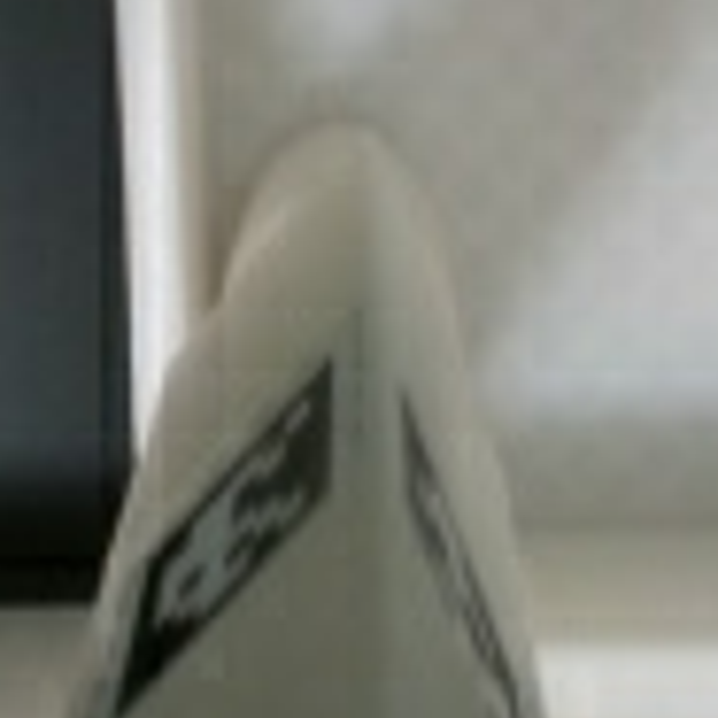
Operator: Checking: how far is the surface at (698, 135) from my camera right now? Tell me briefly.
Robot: Somewhere near 174 mm.
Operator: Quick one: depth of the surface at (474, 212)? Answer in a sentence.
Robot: The camera is 176 mm from the surface at (474, 212).
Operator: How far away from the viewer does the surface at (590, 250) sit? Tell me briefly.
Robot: Depth: 177 mm.
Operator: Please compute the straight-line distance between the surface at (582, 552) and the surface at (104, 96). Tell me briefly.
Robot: 78 mm or so.
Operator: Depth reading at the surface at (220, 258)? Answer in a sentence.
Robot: It's about 176 mm away.
